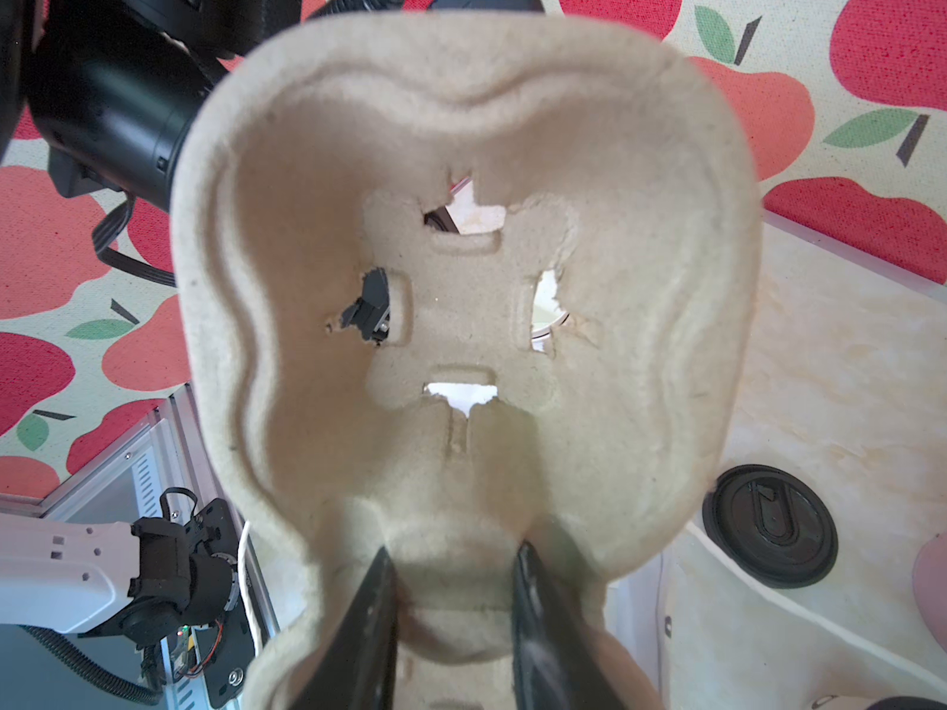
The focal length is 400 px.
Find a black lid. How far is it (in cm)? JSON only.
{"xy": [769, 523], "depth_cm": 32.4}
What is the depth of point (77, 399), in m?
0.55
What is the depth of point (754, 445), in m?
0.38
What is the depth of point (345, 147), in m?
0.08
